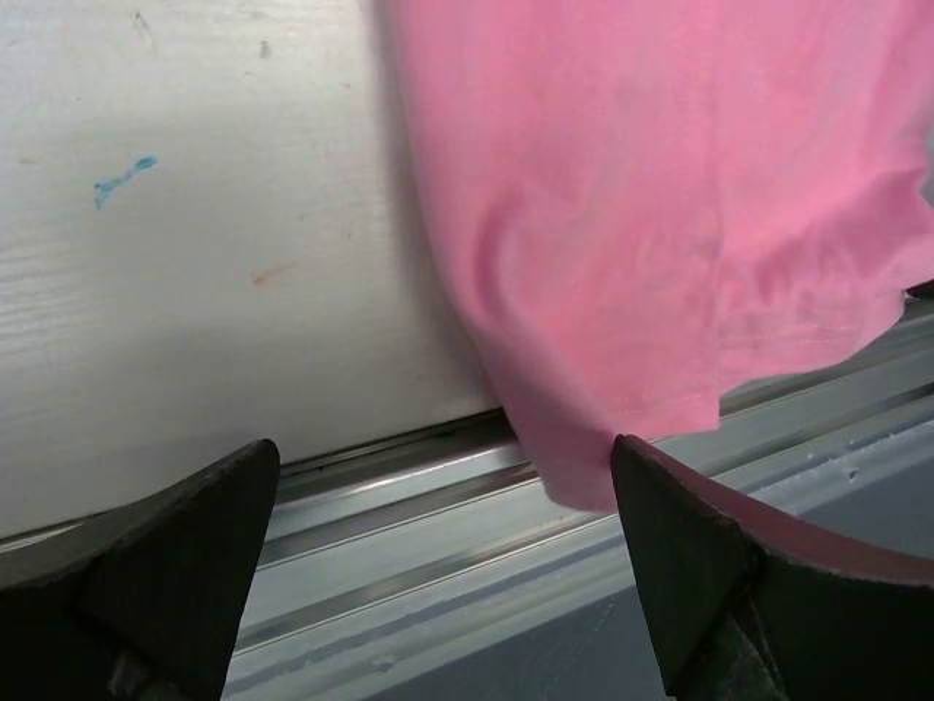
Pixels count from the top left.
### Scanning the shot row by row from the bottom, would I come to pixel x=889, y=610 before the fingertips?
Yes.

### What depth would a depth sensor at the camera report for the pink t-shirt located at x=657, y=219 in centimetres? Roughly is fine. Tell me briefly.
Approximately 17 cm.

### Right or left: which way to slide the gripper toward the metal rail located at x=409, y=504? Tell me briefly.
Pretty sure it's left.

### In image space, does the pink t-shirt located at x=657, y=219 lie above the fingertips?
Yes.

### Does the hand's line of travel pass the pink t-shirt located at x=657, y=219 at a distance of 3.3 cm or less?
No

